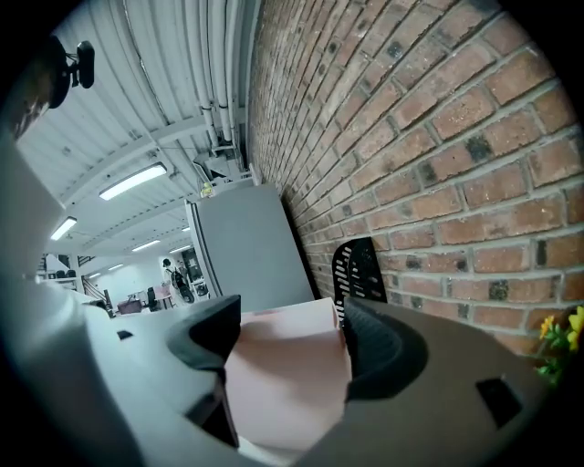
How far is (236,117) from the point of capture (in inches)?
51.94

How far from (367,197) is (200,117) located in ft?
6.640

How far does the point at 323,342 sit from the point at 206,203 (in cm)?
83.5

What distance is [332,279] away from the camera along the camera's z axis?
2.159ft

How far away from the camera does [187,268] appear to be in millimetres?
4389

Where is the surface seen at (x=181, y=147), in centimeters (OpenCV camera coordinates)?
(-159.7, -123.5, 151.0)

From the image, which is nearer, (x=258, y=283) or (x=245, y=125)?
(x=258, y=283)

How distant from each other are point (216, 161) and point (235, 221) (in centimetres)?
161.5

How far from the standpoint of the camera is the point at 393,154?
0.739 feet

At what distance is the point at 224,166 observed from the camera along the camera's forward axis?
6.214 ft

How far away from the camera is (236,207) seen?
747 mm

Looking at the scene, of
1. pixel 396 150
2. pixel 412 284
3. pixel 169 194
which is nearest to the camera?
pixel 396 150

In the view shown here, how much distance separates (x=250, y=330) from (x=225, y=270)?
2.288 feet

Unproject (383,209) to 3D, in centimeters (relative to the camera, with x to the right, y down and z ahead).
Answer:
(22.7, -5.4, 29.7)

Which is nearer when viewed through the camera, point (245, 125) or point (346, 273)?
point (346, 273)

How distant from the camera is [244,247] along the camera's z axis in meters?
0.727

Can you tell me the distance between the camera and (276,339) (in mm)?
71

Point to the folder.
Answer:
(287, 374)
